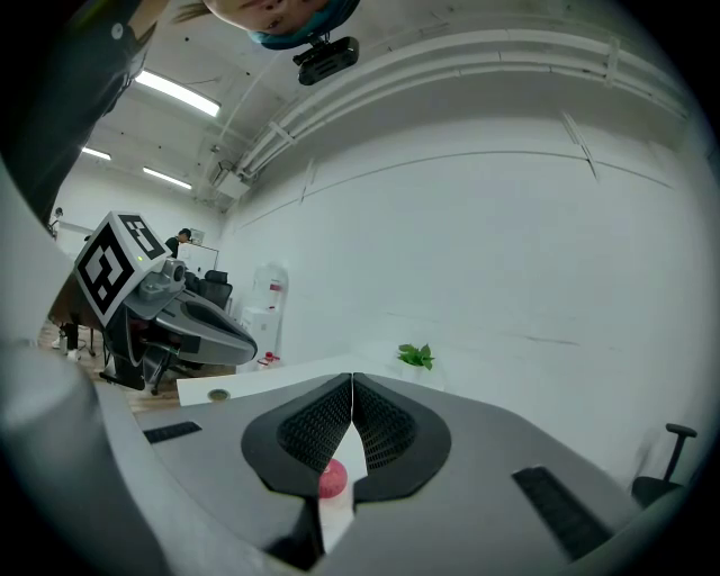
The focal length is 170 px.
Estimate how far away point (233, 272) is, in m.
2.58
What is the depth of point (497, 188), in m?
0.71
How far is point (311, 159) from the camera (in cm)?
175.8
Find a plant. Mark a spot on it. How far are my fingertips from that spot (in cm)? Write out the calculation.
Where the fingertips would meet: at (348, 367), depth ~ 10.7 cm
Plant: at (413, 357), depth ~ 75.3 cm
Ahead = object depth - fingertip depth = 75.3 - 10.7 = 64.6 cm
Right of the fingertips ~ 26.4 cm
Down from the fingertips ~ 28.0 cm
Straight-line distance = sqrt(ahead**2 + right**2 + down**2) = sqrt(64.6**2 + 26.4**2 + 28.0**2) = 75.2 cm
